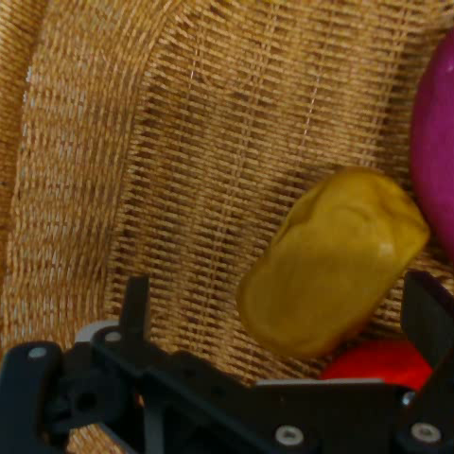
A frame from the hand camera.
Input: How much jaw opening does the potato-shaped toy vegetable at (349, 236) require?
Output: 4.9 centimetres
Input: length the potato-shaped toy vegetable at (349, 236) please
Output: 8.8 centimetres
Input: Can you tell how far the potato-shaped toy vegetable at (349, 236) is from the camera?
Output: 23.1 centimetres
